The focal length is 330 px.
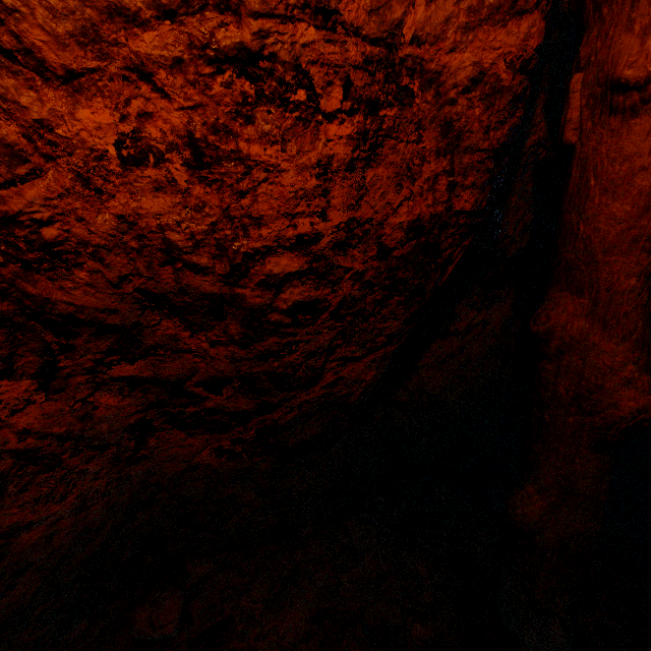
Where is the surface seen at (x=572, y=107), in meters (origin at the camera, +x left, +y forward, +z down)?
(-0.88, 1.16, -0.78)

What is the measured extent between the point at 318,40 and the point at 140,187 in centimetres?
74

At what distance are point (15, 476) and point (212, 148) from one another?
143 cm

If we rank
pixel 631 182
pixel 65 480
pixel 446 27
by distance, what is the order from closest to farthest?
pixel 631 182 < pixel 446 27 < pixel 65 480

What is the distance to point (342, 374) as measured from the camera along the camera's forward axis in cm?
173

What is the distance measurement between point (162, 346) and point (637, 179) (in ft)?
5.89

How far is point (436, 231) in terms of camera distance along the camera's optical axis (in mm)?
1491

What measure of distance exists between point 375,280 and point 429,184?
0.47m

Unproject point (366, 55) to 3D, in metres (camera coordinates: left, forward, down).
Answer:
(-0.14, 1.10, -0.91)

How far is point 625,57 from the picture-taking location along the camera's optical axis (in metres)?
0.99

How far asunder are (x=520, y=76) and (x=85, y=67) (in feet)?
4.95

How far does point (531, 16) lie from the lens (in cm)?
120

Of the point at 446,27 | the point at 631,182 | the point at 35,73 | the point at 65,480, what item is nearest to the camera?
the point at 35,73

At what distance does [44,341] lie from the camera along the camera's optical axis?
47.3 inches

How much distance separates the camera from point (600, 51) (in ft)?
3.47

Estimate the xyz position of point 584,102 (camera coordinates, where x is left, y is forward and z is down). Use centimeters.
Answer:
(-89, 112, -77)

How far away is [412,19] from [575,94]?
63 cm

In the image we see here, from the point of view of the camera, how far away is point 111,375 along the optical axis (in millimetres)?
1389

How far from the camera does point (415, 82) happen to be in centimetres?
124

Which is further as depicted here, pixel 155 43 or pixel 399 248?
pixel 399 248

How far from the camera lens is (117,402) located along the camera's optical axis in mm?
1448

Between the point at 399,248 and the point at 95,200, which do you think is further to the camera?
the point at 399,248

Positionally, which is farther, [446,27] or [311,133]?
[446,27]
